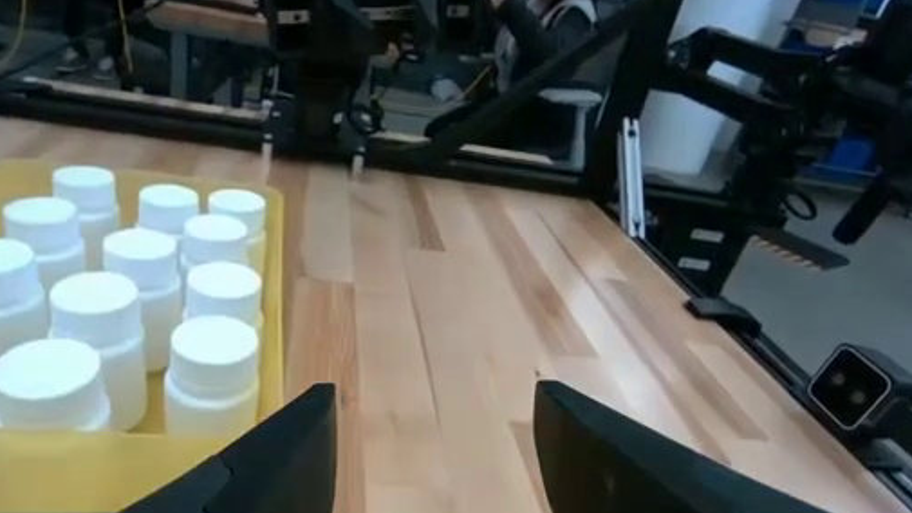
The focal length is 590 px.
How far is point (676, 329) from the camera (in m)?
0.481
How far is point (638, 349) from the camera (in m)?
0.443
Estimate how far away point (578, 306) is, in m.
0.486
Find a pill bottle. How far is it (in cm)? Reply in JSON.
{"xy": [210, 380], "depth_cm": 23.4}
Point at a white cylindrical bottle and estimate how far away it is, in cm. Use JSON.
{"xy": [138, 248], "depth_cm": 29.8}
